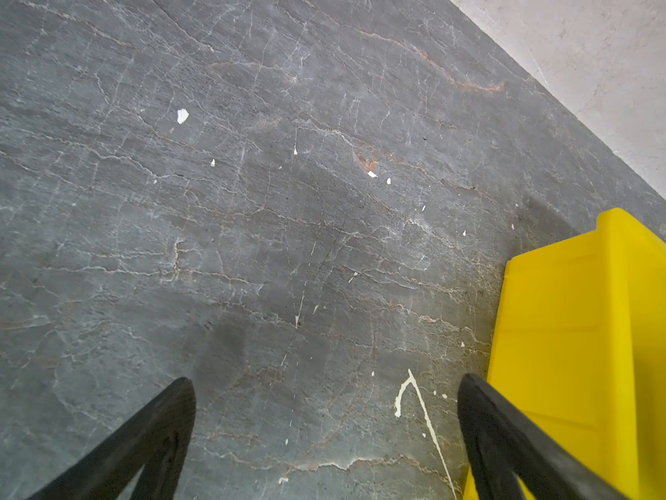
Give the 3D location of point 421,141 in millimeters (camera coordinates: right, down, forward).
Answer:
(75, -86, 235)

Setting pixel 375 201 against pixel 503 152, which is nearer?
pixel 375 201

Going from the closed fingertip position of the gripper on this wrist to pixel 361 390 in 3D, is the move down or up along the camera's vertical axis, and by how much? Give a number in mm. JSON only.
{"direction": "down", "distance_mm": 25}

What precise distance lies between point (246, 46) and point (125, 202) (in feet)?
0.443

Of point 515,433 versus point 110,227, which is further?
point 110,227

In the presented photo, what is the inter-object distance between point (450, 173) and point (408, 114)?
6.0 cm

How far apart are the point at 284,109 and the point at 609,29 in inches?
14.33

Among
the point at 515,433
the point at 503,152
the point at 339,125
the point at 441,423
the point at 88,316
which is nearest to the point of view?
the point at 515,433

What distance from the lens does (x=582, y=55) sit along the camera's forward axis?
315 mm

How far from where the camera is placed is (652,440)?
22.2 centimetres

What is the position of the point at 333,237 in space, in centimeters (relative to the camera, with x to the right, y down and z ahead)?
(0.0, -0.8, 18.0)

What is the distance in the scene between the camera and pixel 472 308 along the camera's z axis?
0.666ft

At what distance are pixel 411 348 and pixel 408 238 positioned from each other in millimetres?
69

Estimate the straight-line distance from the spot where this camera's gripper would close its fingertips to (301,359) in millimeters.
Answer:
59

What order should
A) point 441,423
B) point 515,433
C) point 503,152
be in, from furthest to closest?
point 503,152
point 441,423
point 515,433

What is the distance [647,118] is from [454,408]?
0.413m

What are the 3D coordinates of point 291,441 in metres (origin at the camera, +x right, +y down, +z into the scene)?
(-0.021, 0.088, 0.141)

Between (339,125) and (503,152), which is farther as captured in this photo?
(503,152)

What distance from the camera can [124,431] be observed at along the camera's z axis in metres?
0.071

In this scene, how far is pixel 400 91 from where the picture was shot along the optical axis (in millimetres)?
244

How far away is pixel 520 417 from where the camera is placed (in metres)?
0.074

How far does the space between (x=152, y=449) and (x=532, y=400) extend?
6.87 inches

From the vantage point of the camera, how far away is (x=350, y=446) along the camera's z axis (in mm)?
149

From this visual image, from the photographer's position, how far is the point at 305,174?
0.609ft

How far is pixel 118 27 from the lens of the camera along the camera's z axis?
0.549ft

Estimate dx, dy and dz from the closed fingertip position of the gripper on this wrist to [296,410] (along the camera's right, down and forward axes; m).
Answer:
(-0.016, 0.028, 0.049)

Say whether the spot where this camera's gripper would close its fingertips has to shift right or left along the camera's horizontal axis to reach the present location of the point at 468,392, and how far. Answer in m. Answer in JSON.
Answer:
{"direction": "right", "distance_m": 0.046}
